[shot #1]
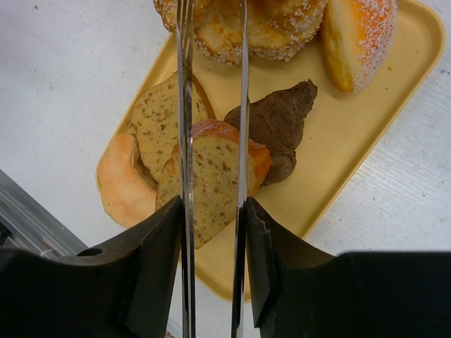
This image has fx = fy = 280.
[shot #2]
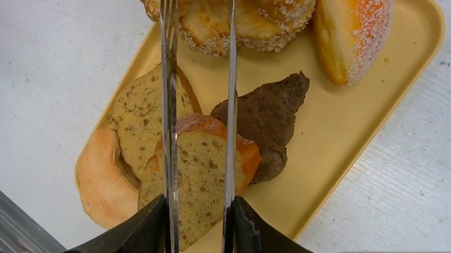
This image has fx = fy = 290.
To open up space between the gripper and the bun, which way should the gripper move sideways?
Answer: Left.
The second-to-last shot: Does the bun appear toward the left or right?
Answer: Right.
